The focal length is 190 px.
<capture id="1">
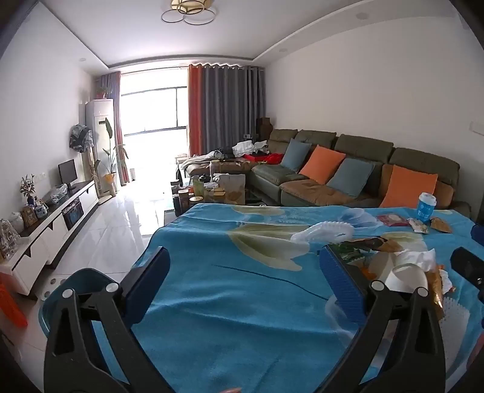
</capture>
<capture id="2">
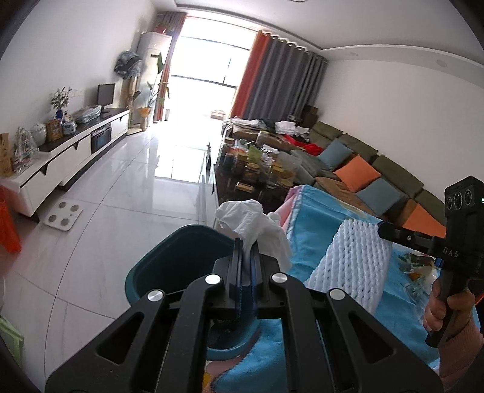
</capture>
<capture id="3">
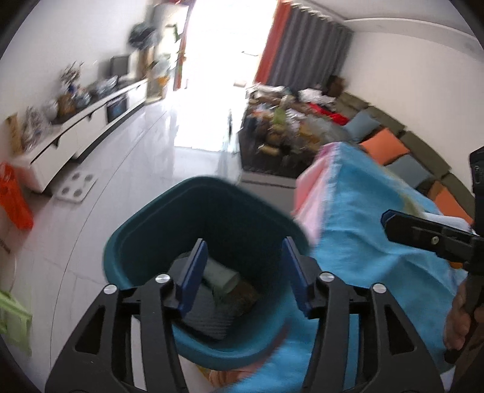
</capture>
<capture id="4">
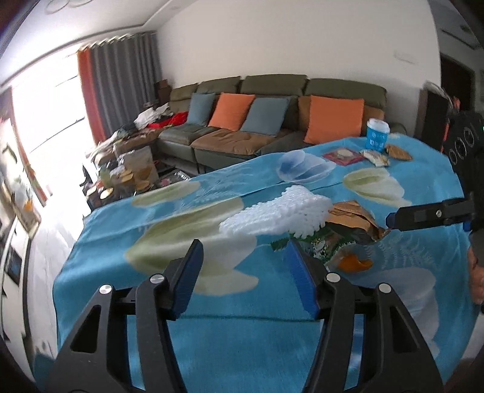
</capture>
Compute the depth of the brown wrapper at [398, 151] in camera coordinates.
0.33 metres

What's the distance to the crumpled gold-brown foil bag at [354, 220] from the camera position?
0.13 metres

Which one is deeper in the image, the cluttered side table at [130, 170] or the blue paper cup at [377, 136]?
the cluttered side table

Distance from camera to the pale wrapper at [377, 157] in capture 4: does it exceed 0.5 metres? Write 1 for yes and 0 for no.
0

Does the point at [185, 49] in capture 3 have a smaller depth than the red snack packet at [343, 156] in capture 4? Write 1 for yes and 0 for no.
0

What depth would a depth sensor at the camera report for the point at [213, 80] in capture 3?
3.20 metres

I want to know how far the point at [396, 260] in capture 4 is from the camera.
0.14 metres

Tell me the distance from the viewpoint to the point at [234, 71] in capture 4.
1.85 metres

